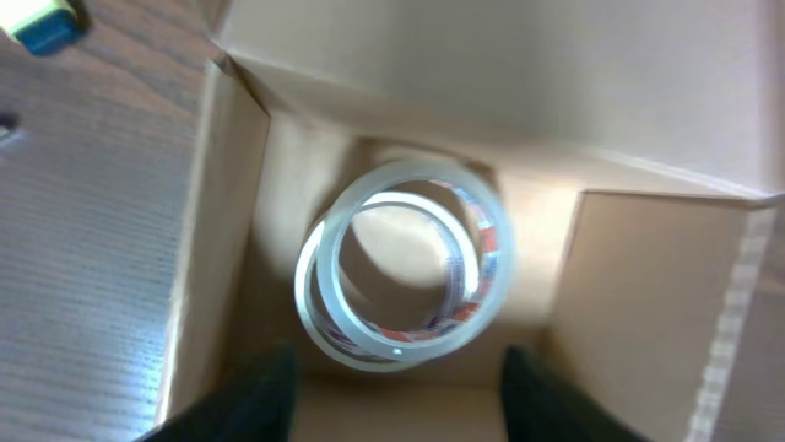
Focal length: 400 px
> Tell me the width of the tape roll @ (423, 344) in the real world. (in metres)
0.096 m
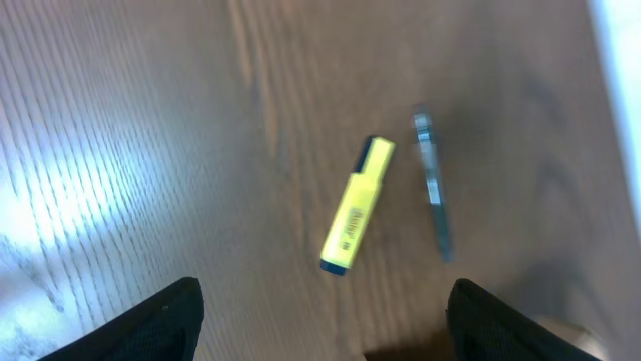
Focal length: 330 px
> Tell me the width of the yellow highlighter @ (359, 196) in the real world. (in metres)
0.025 m
